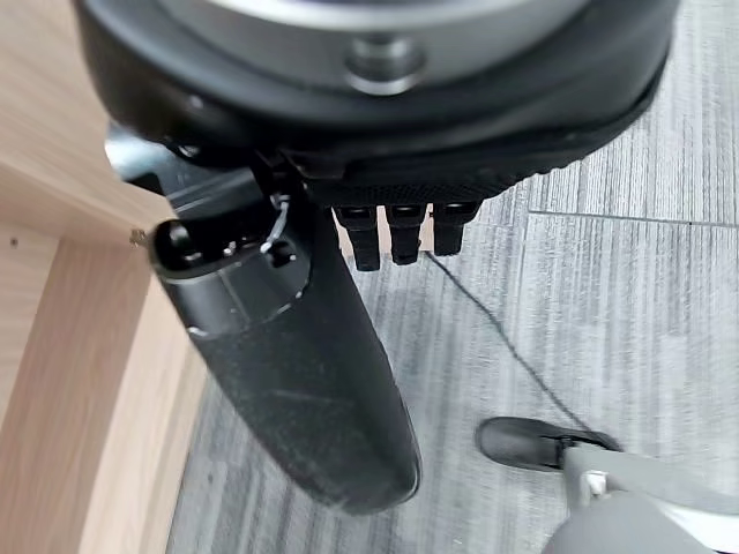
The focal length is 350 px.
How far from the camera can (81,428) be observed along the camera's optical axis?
0.57m

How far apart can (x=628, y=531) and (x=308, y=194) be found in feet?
0.80

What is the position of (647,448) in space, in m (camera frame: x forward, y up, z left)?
(0.485, -0.221, -0.389)

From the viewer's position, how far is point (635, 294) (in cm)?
53.0

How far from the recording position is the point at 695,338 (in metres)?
0.50

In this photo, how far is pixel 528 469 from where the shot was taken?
50.3 centimetres

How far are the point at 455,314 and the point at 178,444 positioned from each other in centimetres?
50.2

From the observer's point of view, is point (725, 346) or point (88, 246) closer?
point (725, 346)

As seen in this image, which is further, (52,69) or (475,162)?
(52,69)

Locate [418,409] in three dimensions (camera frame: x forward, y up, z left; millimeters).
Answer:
(555, -191, -82)

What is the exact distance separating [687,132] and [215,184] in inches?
30.42

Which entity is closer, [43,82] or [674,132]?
[43,82]

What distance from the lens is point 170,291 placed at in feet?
0.21

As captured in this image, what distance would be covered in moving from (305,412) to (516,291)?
55.0cm

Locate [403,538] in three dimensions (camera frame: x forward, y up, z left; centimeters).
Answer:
(52.2, -37.1, -5.5)

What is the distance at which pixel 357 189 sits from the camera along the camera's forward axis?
2.75 inches

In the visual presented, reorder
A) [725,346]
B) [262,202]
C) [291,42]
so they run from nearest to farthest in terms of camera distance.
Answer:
[291,42] → [262,202] → [725,346]

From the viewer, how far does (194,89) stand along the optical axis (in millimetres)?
47

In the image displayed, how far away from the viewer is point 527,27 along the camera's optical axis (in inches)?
1.67

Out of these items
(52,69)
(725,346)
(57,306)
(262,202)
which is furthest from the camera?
(57,306)

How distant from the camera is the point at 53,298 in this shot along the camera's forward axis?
24.39 inches

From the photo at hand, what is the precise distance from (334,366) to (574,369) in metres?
0.56

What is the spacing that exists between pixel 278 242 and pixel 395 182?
0.03m
